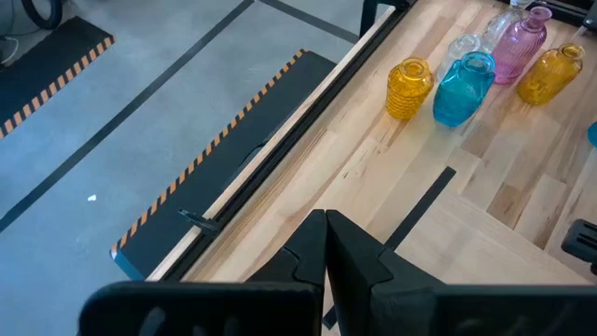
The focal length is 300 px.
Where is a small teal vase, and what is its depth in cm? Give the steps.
Pixel: (467, 82)
Edge pixels: (444, 123), (483, 52)
Size in the image = √((483 − 444)² + (123 − 52)²) = 81 px
Actual size ≈ 12.2 cm
Depth = focal length × actual size ÷ size in the image = 300 × 12.2 ÷ 81 = 45.2 cm
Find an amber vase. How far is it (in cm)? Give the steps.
Pixel: (409, 78)
Edge pixels: (408, 118), (412, 58)
Size in the image = √((412 − 408)² + (118 − 58)²) = 60 px
Actual size ≈ 10.2 cm
Depth = focal length × actual size ÷ size in the image = 300 × 10.2 ÷ 60 = 51.0 cm
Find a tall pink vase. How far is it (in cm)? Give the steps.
Pixel: (525, 35)
Edge pixels: (504, 33), (533, 54)
Size in the image = √((533 − 504)² + (54 − 33)²) = 36 px
Actual size ≈ 5.9 cm
Depth = focal length × actual size ÷ size in the image = 300 × 5.9 ÷ 36 = 49.2 cm
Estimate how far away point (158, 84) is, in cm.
182.3
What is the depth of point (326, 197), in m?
0.500
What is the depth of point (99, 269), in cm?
137.7
